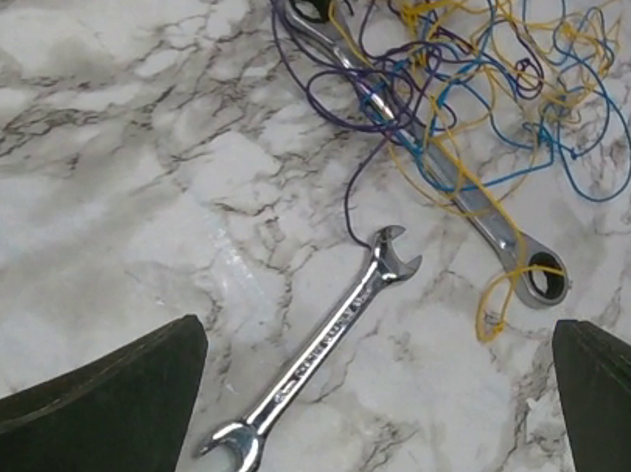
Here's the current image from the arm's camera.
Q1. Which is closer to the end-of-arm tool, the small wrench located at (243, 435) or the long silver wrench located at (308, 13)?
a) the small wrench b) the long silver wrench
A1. a

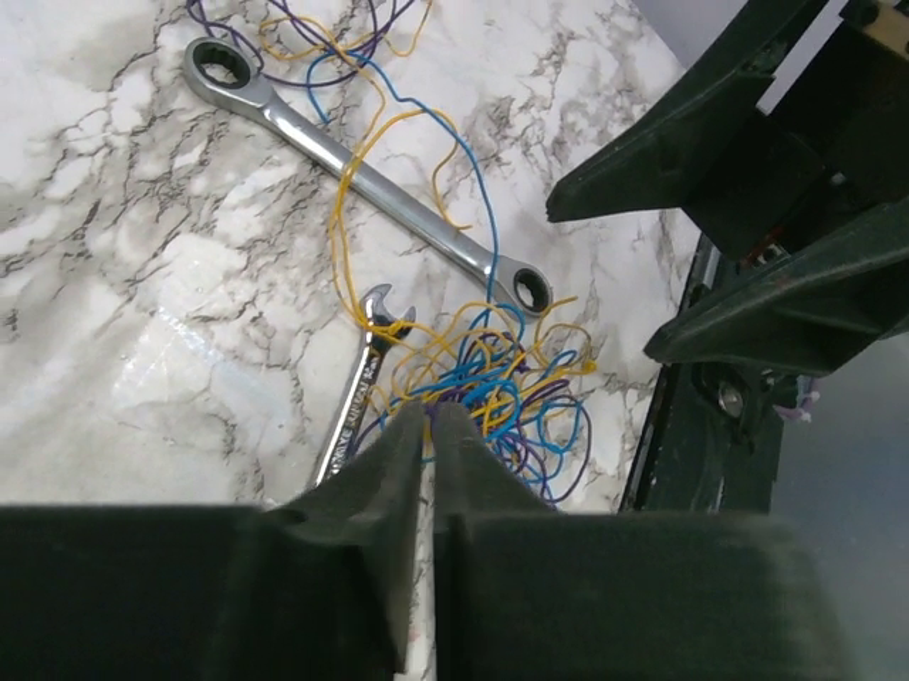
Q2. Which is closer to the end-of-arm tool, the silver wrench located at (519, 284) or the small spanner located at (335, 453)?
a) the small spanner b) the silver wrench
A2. a

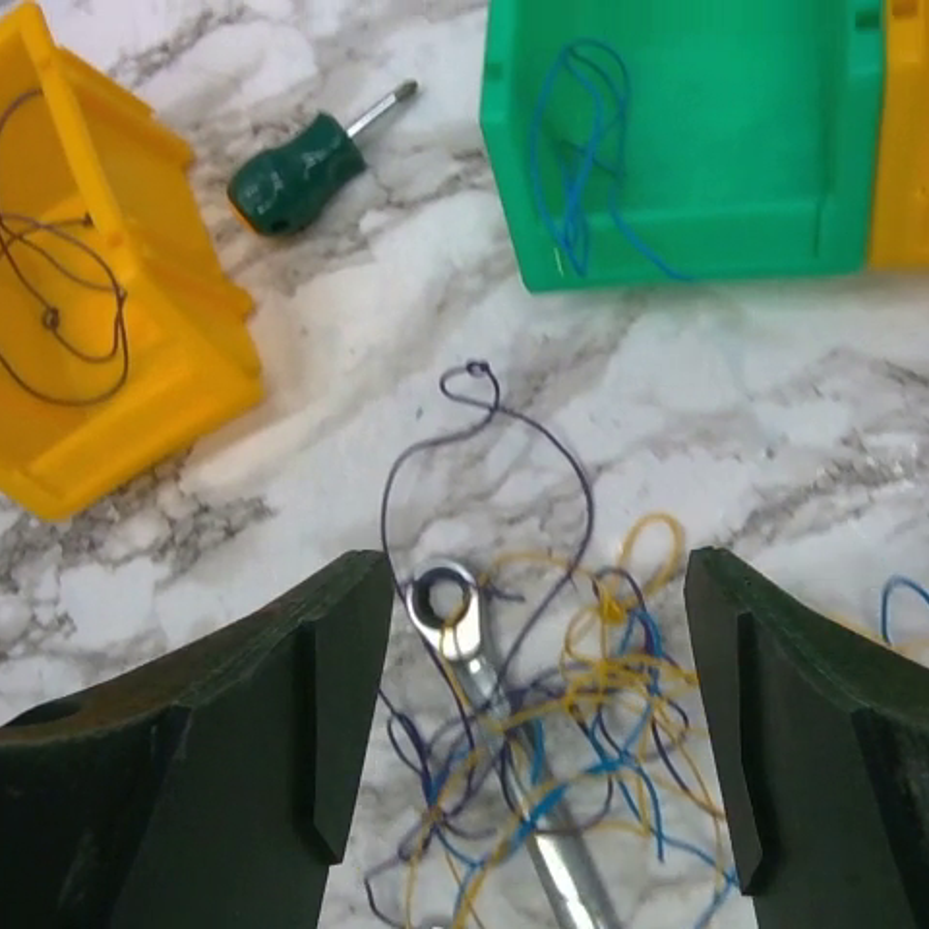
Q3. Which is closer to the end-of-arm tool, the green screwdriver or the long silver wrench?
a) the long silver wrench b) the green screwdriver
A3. a

